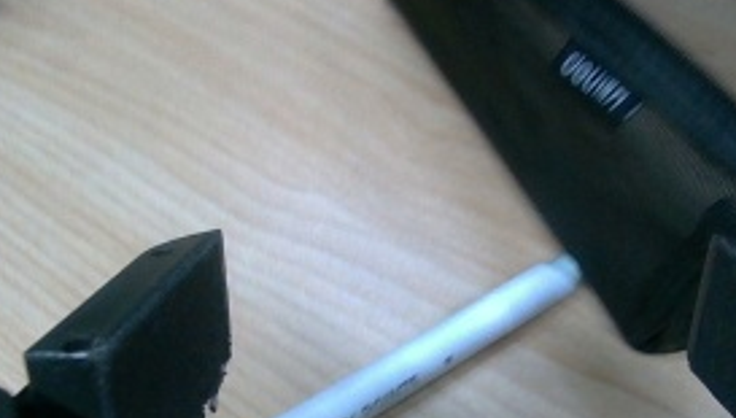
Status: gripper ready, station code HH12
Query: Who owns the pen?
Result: The photo can't show who owns it.
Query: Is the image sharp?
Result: No, it's rather blurry.
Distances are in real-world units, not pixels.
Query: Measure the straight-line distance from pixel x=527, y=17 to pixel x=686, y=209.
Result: 6.3 cm.
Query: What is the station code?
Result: HH12
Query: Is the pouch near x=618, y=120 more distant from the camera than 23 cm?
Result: Nope.
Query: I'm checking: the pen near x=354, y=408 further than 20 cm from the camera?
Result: Nope.
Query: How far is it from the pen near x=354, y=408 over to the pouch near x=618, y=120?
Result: 9.5 cm.
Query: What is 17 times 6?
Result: 102
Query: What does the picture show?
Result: A close view of a wood-grain surface with a pale pen and a dark fabric pouch on it, and black gripper jaws at the edges.
